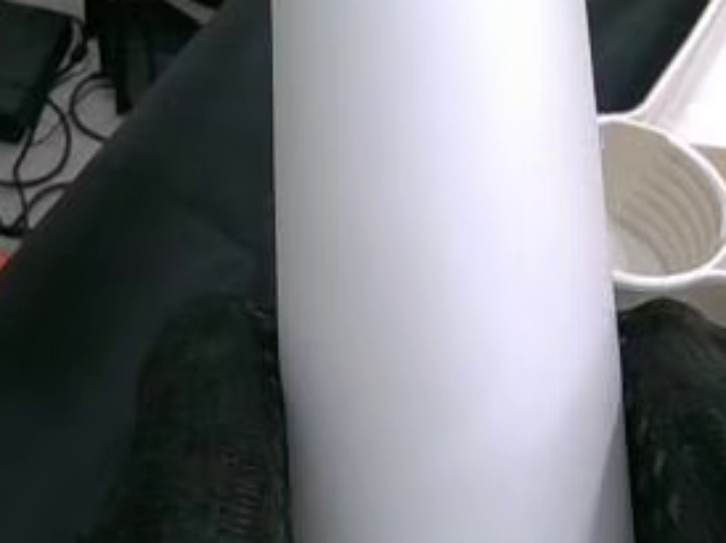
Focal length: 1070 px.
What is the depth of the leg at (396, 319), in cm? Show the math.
Physical size ≈ 2.6 cm
Edge pixels: (278, 323), (612, 313)
Size in pixels = √((612 - 278)² + (323 - 313)²) = 334 px
Distance = focal length · physical size / size in pixels = 1070 · 2.6 / 334 = 8.3 cm
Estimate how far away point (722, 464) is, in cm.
6.9
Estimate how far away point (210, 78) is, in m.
0.31
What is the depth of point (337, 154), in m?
0.09
